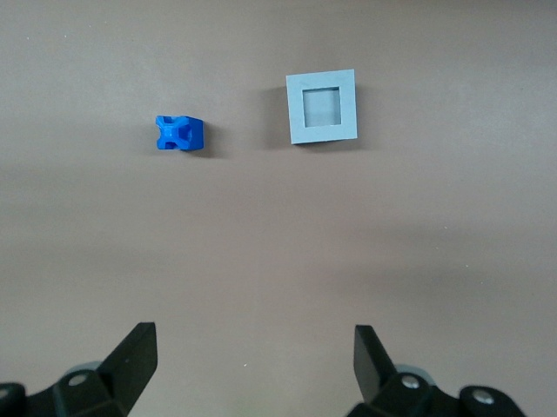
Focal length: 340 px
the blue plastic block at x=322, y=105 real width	4in
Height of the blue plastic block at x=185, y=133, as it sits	3in
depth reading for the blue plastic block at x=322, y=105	18in
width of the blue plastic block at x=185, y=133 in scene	2in
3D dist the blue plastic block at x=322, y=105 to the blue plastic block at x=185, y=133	8in
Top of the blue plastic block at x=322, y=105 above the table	3in
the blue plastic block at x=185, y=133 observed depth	19in
